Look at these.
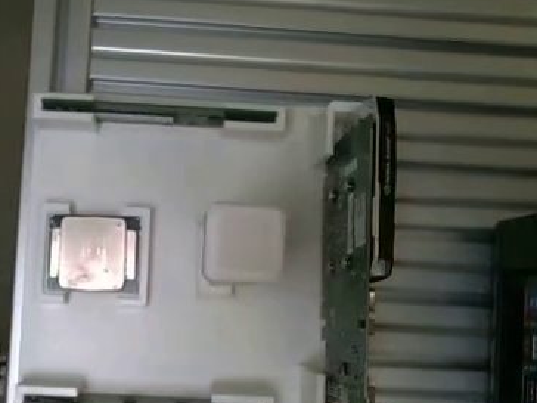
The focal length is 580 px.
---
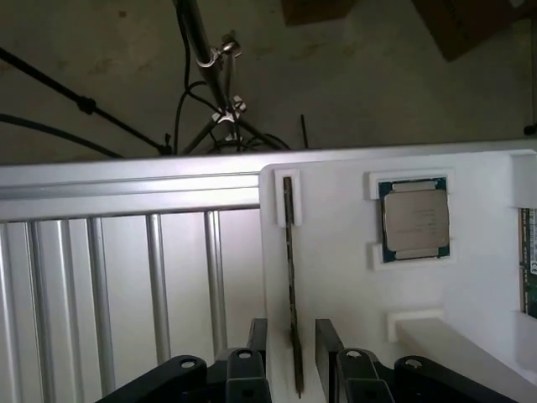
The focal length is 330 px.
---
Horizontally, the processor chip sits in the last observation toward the right.
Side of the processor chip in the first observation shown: left.
